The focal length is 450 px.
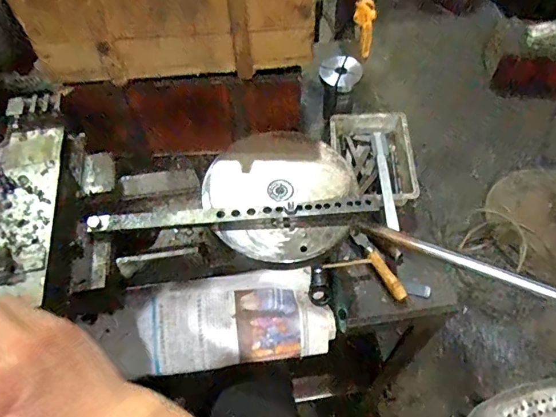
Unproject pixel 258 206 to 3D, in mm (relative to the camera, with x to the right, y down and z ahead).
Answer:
(-23, -2, 526)

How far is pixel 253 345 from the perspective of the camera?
58.6 centimetres

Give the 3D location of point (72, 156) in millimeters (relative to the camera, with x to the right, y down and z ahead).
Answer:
(-264, -67, 573)

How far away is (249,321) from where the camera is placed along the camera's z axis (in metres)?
0.586

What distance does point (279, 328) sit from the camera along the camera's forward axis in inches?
23.07

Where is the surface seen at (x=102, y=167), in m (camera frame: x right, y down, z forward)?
(-0.228, -0.053, 0.578)

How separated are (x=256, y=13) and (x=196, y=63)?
0.377 feet

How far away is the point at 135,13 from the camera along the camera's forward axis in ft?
1.767

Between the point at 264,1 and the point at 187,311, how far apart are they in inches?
15.99

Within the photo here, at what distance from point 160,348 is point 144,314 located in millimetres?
49

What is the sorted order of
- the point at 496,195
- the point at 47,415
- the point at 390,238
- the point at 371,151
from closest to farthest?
the point at 47,415 < the point at 390,238 < the point at 371,151 < the point at 496,195

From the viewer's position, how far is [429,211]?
141.1 cm

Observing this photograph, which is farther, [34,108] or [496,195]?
[496,195]

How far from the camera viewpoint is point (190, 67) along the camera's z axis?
2.059ft

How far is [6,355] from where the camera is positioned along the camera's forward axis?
24.7 centimetres

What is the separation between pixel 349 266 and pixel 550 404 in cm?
31.8

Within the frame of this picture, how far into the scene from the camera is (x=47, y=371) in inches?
9.94

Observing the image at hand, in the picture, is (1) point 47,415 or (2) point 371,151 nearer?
(1) point 47,415

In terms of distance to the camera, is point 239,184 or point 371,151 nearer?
point 239,184

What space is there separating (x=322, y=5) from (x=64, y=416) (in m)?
0.819

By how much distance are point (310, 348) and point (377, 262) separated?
151 mm

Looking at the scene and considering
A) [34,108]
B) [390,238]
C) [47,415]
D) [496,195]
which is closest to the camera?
[47,415]

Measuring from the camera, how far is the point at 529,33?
190.1 centimetres
